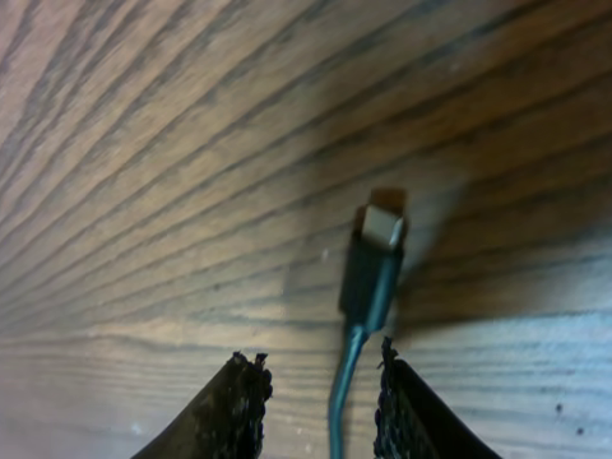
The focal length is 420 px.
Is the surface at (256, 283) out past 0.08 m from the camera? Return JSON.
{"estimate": true}
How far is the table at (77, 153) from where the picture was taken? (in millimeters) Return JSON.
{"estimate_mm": 122}
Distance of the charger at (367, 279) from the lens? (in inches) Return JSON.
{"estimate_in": 3.7}
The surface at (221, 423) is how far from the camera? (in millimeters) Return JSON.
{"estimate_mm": 65}
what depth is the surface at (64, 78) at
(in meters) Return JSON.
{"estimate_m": 0.109}
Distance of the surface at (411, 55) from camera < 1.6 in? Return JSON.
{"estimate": false}
